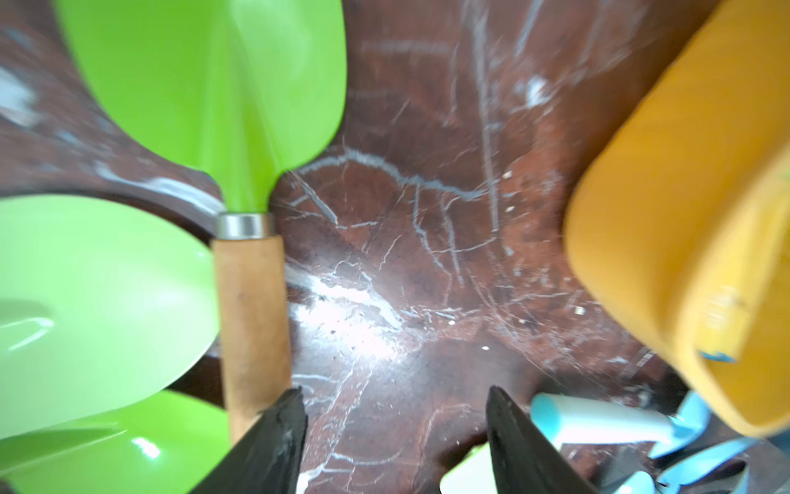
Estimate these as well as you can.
Is the gripper going to be short of the label near <722, 325> even after moving 6.8 cm in the direction it points?
1. No
2. Yes
1.
quick check: the label near <722, 325> left or right of the tool tip
1. right
2. left
1.
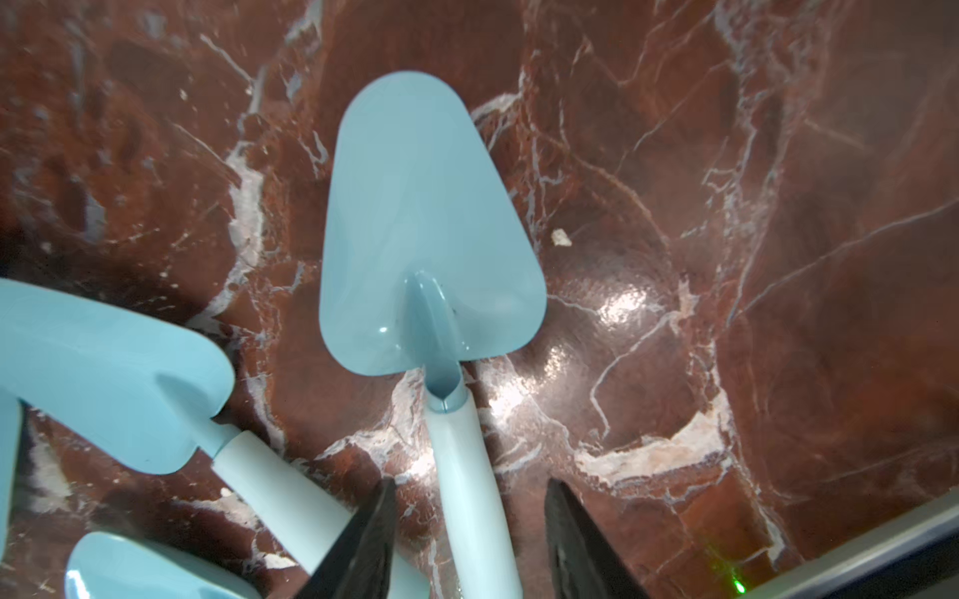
Is the gripper going to be short of the blue shovel near <425, 218> even after moving 2.7 cm in the direction it points?
1. Yes
2. No
1.
quick check: the blue shovel near <425, 218> left or right of the tool tip
1. right
2. left
2.
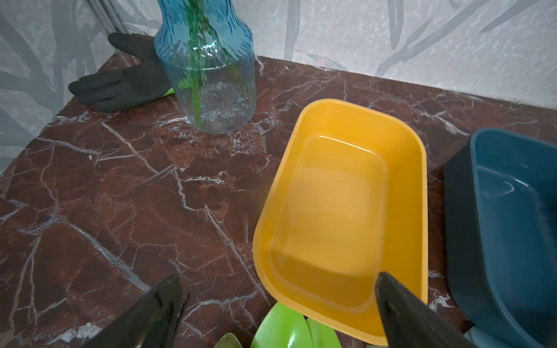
Is the gripper going to be short of the yellow box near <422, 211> even after moving 30 cm in the direction it points?
1. Yes
2. No
2.
quick check: the yellow box left or right of the tool tip
1. right
2. left
1.
